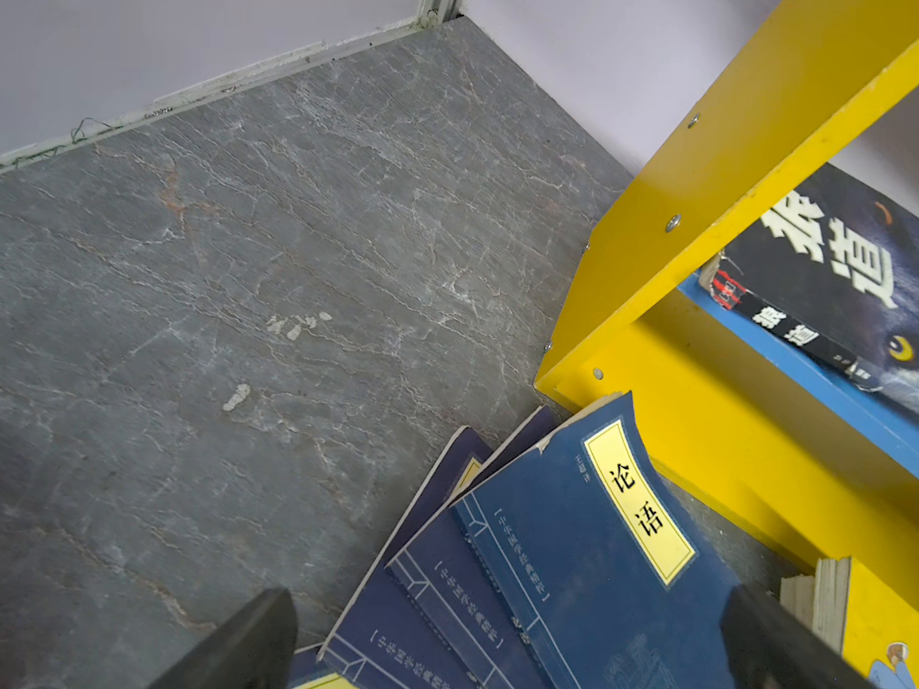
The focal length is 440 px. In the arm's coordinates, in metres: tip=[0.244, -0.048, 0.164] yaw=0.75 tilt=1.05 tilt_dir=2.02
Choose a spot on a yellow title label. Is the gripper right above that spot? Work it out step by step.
Yellow title label: pixel (658, 535)
Going straight down, the gripper lands at: (363, 626)
Error right in the picture ~ 0.166 m
Error up in the picture ~ 0.045 m
Picture right, in the arm's axes = (cos(yaw), sin(yaw)) = (cos(0.75), sin(0.75)) = (0.732, 0.682)
Picture up, in the arm's axes = (-sin(yaw), cos(yaw)) = (-0.682, 0.732)
Move = error right * picture right + error up * picture up = 0.166 * (0.732, 0.682) + 0.045 * (-0.682, 0.732) = (0.091, 0.146) m
New position = tip + move = (0.244, -0.048) + (0.091, 0.146) = (0.335, 0.098) m
Length of the move = sqrt(0.091**2 + 0.146**2) = 0.172 m
Lined up (within 0.02 m)? 0.172 >= 0.02, so no
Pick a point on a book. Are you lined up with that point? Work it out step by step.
Book: pixel (615, 584)
Going straight down, the gripper lands at: (363, 626)
Error right in the picture ~ 0.130 m
Error up in the picture ~ 0.019 m
Picture right, in the arm's axes = (cos(yaw), sin(yaw)) = (cos(0.75), sin(0.75)) = (0.732, 0.682)
Picture up, in the arm's axes = (-sin(yaw), cos(yaw)) = (-0.682, 0.732)
Move = error right * picture right + error up * picture up = 0.130 * (0.732, 0.682) + 0.019 * (-0.682, 0.732) = (0.082, 0.103) m
New position = tip + move = (0.244, -0.048) + (0.082, 0.103) = (0.326, 0.055) m
Length of the move = sqrt(0.082**2 + 0.103**2) = 0.132 m
Lined up (within 0.02 m)? 0.132 >= 0.02, so no
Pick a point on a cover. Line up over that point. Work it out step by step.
Cover: pixel (438, 570)
Going straight down, the gripper lands at: (363, 626)
Error right in the picture ~ 0.032 m
Error up in the picture ~ 0.022 m
Picture right, in the arm's axes = (cos(yaw), sin(yaw)) = (cos(0.75), sin(0.75)) = (0.732, 0.682)
Picture up, in the arm's axes = (-sin(yaw), cos(yaw)) = (-0.682, 0.732)
Move = error right * picture right + error up * picture up = 0.032 * (0.732, 0.682) + 0.022 * (-0.682, 0.732) = (0.008, 0.038) m
New position = tip + move = (0.244, -0.048) + (0.008, 0.038) = (0.252, -0.010) m
Length of the move = sqrt(0.008**2 + 0.038**2) = 0.039 m
Lined up before moving (within 0.02 m)? 0.039 >= 0.02, so no
